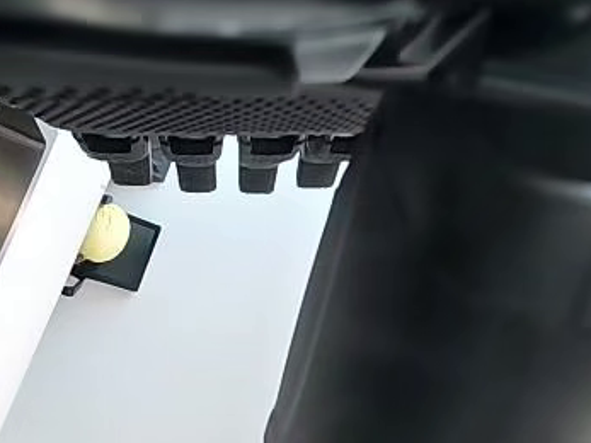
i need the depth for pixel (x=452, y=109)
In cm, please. About 5.1 centimeters.
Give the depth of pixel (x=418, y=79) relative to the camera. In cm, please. It's 5.4 centimeters away.
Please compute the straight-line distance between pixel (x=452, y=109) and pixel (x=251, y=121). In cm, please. Estimated: 3.5 centimeters.
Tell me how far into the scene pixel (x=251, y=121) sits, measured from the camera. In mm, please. Maybe 79 millimeters.
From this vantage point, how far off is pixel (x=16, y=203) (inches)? 19.9 inches or so.
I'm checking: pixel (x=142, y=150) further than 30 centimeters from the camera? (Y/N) N
